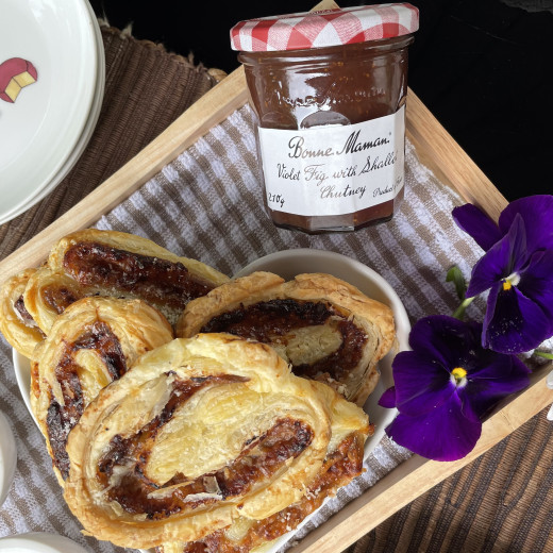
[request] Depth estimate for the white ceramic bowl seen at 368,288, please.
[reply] About 15 inches.
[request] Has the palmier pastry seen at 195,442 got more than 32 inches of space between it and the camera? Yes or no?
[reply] no
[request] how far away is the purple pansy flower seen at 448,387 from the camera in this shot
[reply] Maybe 15 inches.
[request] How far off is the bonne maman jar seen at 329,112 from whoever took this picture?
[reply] Roughly 14 inches from the viewpoint.
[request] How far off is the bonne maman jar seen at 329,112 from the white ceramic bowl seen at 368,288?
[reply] 3 inches
